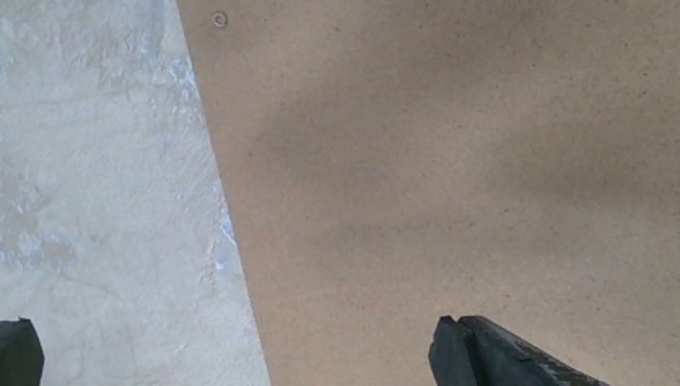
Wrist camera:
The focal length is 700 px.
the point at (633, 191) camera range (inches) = 7
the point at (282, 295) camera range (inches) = 9
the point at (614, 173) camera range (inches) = 7
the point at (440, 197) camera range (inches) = 7
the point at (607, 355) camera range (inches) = 7
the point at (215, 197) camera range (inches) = 9
